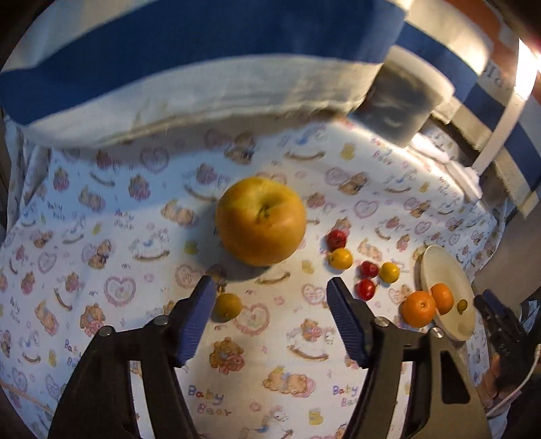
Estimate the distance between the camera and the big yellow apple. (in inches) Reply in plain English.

Close to 6.4 inches.

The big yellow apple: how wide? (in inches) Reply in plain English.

Around 3.1 inches, I'd say.

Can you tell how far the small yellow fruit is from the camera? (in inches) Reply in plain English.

6.3 inches or so.

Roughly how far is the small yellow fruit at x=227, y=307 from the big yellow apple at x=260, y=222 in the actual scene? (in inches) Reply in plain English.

Around 3.0 inches.

